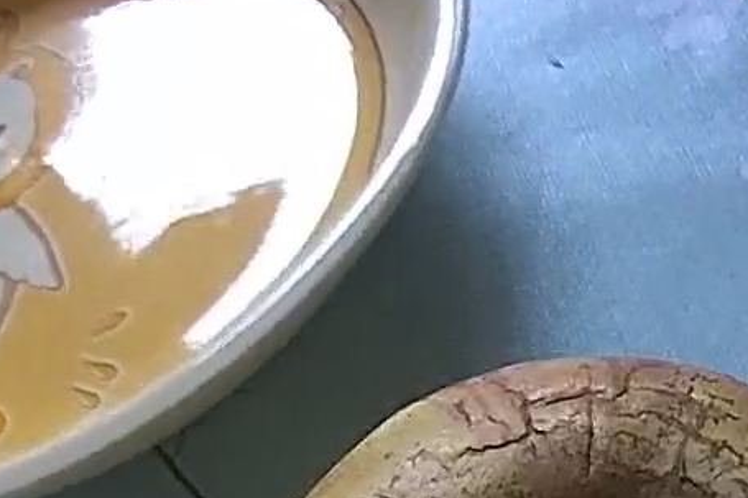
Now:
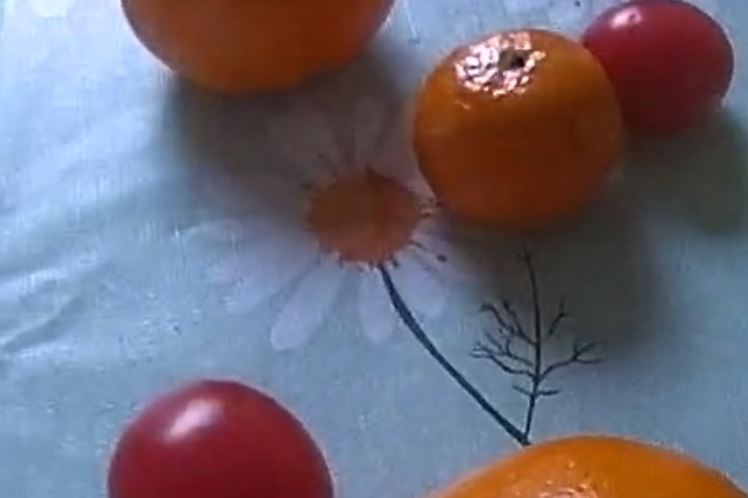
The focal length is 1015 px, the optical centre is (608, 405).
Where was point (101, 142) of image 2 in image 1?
out of view
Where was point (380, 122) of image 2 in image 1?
out of view
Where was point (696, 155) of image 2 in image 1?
out of view
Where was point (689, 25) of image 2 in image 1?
out of view
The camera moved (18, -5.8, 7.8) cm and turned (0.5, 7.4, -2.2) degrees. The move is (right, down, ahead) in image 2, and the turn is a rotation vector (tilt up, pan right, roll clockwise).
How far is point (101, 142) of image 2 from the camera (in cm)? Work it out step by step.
Same point in image 1: out of view, so can't triangulate
Depth by eye ≈ 18.3 cm
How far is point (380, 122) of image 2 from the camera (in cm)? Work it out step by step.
Same point in image 1: out of view, so can't triangulate
Depth by eye ≈ 19.5 cm
